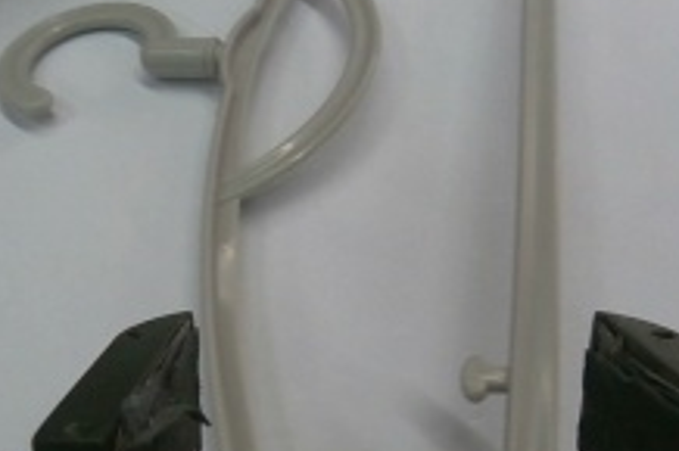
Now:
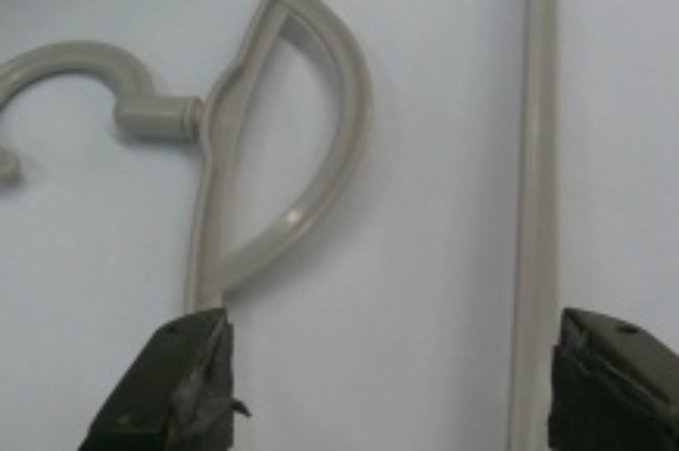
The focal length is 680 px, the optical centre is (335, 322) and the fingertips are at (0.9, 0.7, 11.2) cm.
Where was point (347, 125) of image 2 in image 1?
[353, 68]
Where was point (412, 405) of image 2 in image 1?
[420, 297]
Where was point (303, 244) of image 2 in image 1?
[314, 166]
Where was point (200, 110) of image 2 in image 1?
[221, 49]
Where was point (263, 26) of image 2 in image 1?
out of view
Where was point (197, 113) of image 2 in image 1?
[218, 51]
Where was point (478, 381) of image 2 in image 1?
[484, 275]
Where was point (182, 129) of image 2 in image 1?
[203, 66]
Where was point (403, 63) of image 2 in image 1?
[410, 16]
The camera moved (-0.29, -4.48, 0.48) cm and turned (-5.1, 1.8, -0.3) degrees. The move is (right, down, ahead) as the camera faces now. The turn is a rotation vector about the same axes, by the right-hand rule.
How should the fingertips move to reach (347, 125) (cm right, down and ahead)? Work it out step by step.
In image 1: (353, 68)
Lens distortion: small
Corrected for the turn = (353, 68) rotated by (5.1, -1.8, 0.3) degrees = (333, -3)
Shift in y = -3 - 125 = -128 px
Pixels from centre = -3 - 322 = -325 px
Depth = (focal length * move down - pixels from centre * move ahead) / shift = (680 * (-4.48) - (-325) * 0.48) / (-128) = (-3046.4 - (-156)) / (-128) = -2890.4 / (-128) = 22.6 cm
Right of the camera = (x - centre x) * depth / focal length = (347 - 335) * 22.6 / 680 = 0.4 cm
Down from the camera = (y - centre y) * depth / focal length = (125 - 322) * 22.6 / 680 = -6.5 cm
Offset = (right, down, depth) - fingertips = (0.4, -6.5, 22.6) - (0.9, 0.7, 11.2) = (-0.5, -7.2, 11.4) cm
Between the fingers? no
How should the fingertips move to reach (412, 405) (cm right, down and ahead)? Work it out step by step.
In image 1: (420, 297)
Lens distortion: small
Corrected for the turn = (420, 297) rotated by (5.1, -1.8, 0.3) degrees = (399, 237)
Shift in y = 237 - 405 = -168 px
Pixels from centre = 237 - 322 = -85 px
Depth = (focal length * move down - pixels from centre * move ahead) / shift = (680 * (-4.48) - (-85) * 0.48) / (-168) = (-3046.4 - (-40.8)) / (-168) = -3005.6 / (-168) = 17.9 cm
Right of the camera = (x - centre x) * depth / focal length = (412 - 335) * 17.9 / 680 = 2.0 cm
Down from the camera = (y - centre y) * depth / focal length = (405 - 322) * 17.9 / 680 = 2.2 cm
Offset = (right, down, depth) - fingertips = (2.0, 2.2, 17.9) - (0.9, 0.7, 11.2) = (1.1, 1.5, 6.7) cm
Between the fingers? no
